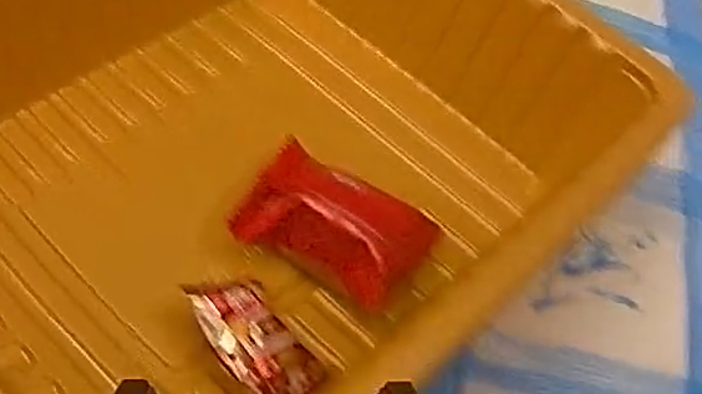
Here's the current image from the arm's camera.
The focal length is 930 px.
What's the minimum gripper opening that fits around the small red candy at pixel (319, 215)?
[1] 4.2 inches
[2] 2.4 inches
[3] 1.4 inches
[4] 0.8 inches
3
How long is the small red candy at pixel (319, 215) at its longest point?
[1] 4.9 inches
[2] 1.1 inches
[3] 2.4 inches
3
How far is the small red candy at pixel (319, 215) from me, looking through this camera?
[1] 2.6 inches
[2] 11.9 inches
[3] 7.1 inches
[4] 4.3 inches
2
how far between the small red candy at pixel (319, 215) and the dark red foil candy at pixel (249, 339)
[1] 0.9 inches
[2] 1.9 inches
2
